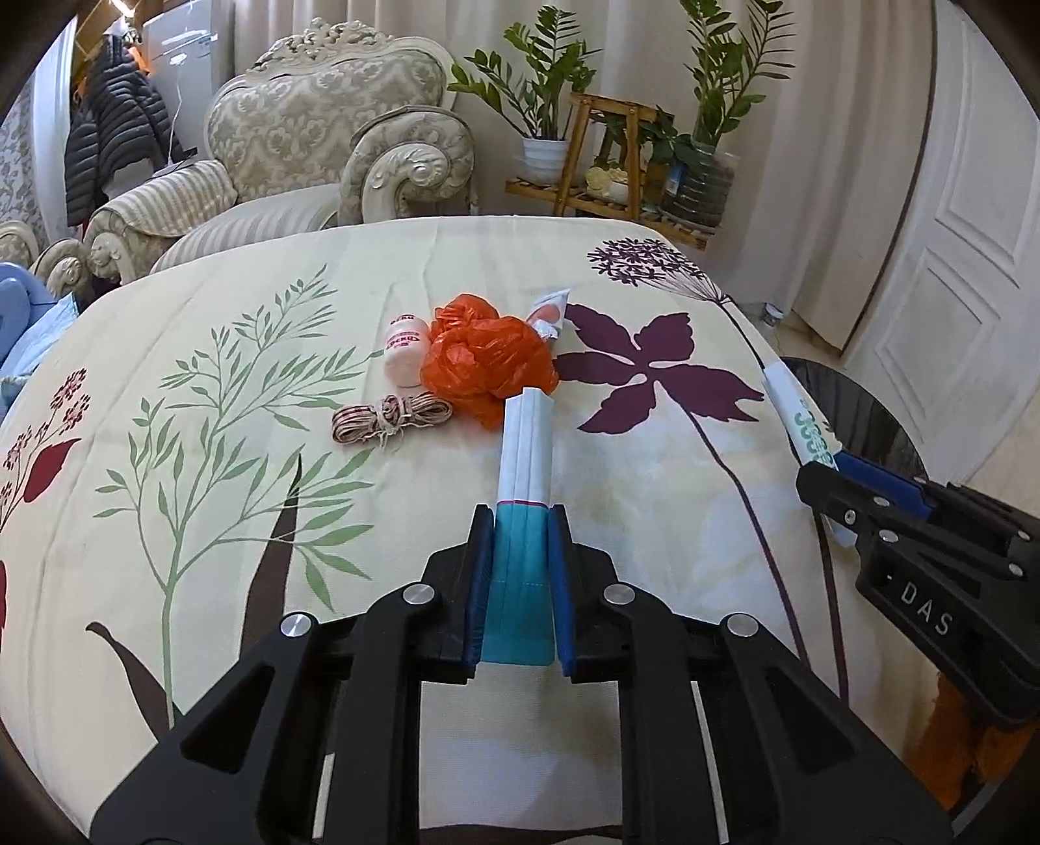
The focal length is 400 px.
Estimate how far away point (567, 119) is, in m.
0.89
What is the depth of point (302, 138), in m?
1.04
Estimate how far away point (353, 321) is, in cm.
23.5
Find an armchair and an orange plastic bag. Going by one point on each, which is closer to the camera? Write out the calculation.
Armchair: at (341, 127), depth ~ 105.4 cm
Orange plastic bag: at (478, 362), depth ~ 15.6 cm
Depths: 15.6 < 105.4
Answer: orange plastic bag
